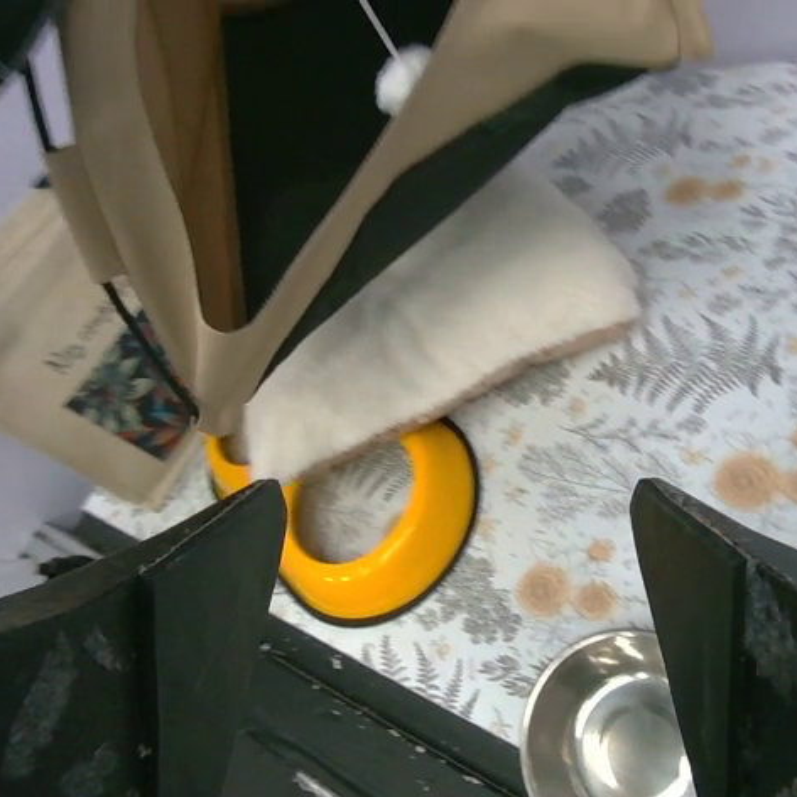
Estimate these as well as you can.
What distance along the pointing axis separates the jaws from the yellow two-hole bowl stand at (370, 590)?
Roughly 15.9 cm.

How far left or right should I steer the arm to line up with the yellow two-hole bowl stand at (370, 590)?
Looks like 7.2 cm to the left.

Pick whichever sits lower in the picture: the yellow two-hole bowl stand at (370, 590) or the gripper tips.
In the picture, the yellow two-hole bowl stand at (370, 590) appears lower than the gripper tips.

